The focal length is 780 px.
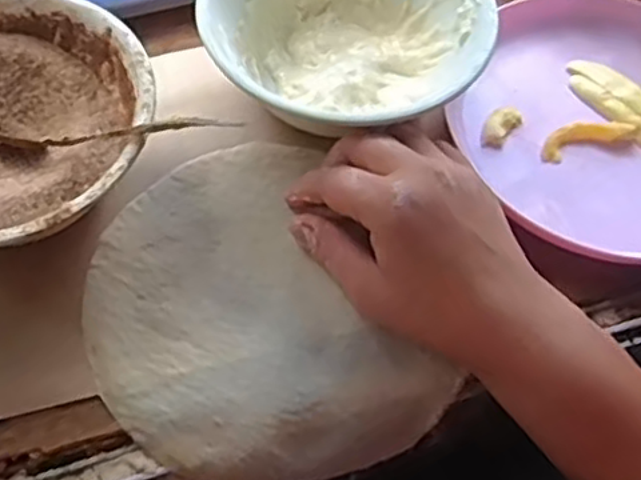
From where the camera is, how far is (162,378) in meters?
0.363

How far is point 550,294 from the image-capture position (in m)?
0.374

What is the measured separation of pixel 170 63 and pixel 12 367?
0.203 meters

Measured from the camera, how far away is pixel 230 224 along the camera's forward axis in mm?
407

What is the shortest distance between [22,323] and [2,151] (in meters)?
0.092

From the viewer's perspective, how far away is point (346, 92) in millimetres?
448

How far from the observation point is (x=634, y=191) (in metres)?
0.439

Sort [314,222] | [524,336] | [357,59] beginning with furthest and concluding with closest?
[357,59]
[314,222]
[524,336]

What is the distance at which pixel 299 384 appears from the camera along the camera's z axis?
36.8 centimetres

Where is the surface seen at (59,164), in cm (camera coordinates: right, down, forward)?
(-13.2, -3.8, 38.2)

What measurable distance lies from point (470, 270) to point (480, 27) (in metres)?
0.147

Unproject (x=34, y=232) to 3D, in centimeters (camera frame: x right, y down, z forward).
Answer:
(-12.5, -0.3, 33.2)

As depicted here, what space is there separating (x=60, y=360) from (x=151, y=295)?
0.052m

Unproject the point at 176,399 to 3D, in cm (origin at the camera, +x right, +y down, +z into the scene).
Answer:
(-6.6, 7.2, 35.8)

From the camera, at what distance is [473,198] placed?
36.7 cm

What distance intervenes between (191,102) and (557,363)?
24.8cm

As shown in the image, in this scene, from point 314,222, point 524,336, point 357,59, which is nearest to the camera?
point 524,336

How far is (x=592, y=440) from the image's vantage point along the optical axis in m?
0.359

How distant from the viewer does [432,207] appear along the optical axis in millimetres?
348

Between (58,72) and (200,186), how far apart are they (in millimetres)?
100

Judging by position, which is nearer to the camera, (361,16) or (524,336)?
(524,336)

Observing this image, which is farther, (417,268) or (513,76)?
(513,76)

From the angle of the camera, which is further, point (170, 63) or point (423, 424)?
point (170, 63)
